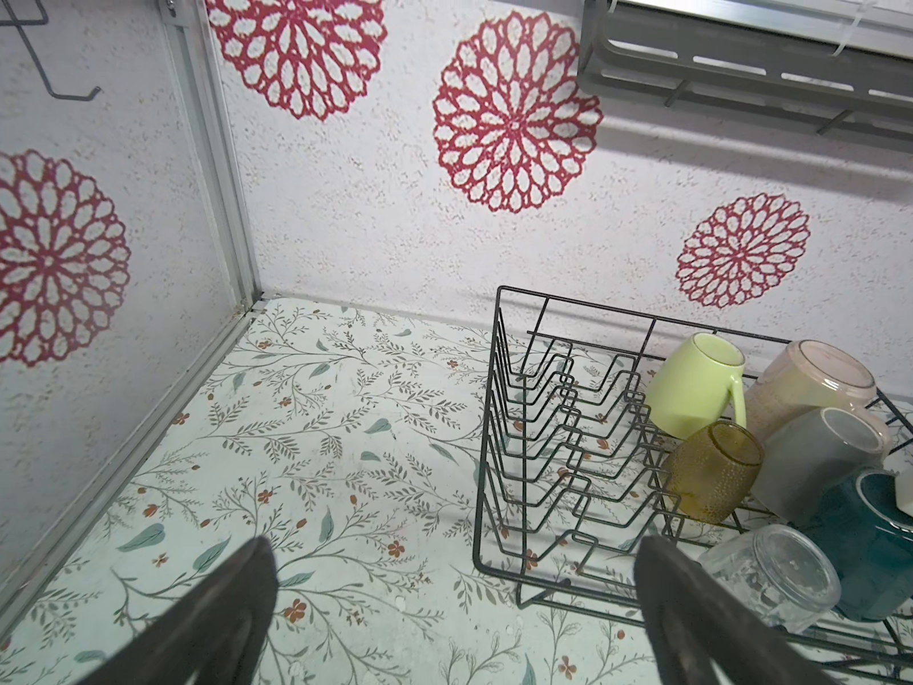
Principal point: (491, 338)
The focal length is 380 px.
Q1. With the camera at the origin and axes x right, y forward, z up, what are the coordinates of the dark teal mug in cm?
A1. (32.9, 29.5, -15.3)

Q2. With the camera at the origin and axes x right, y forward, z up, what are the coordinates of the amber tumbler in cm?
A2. (24.4, 36.5, -11.0)

